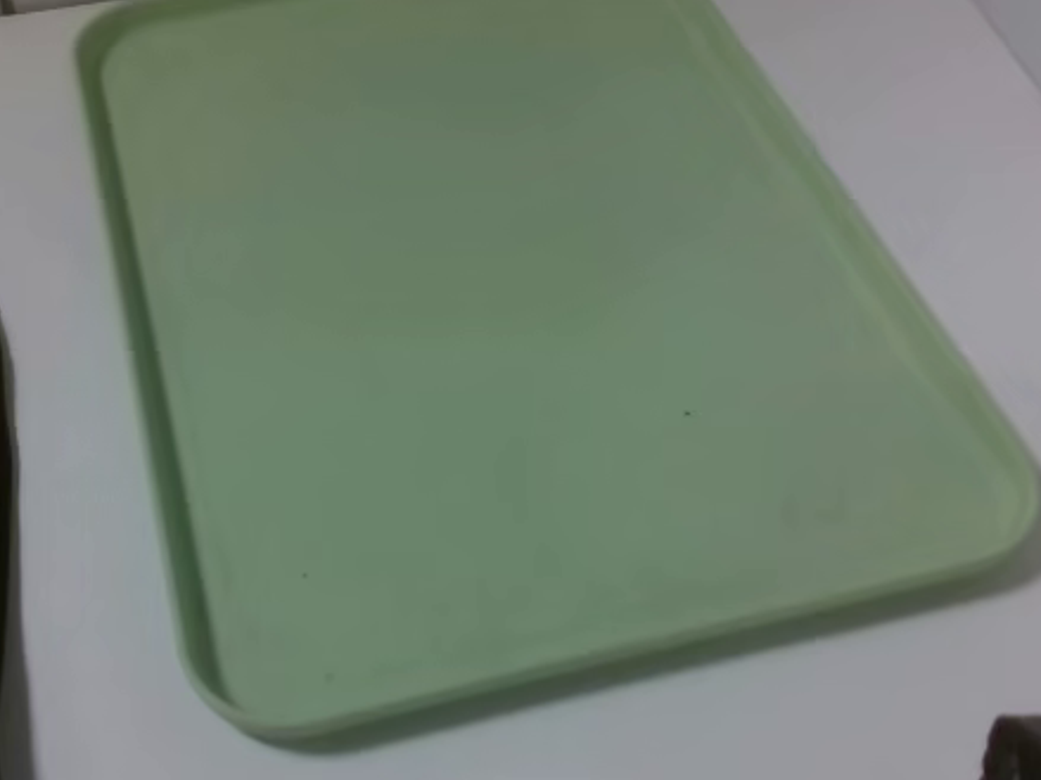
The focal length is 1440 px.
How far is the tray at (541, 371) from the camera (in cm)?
53.4
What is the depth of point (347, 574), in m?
0.455
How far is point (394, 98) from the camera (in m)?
0.607
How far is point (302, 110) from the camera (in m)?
0.605
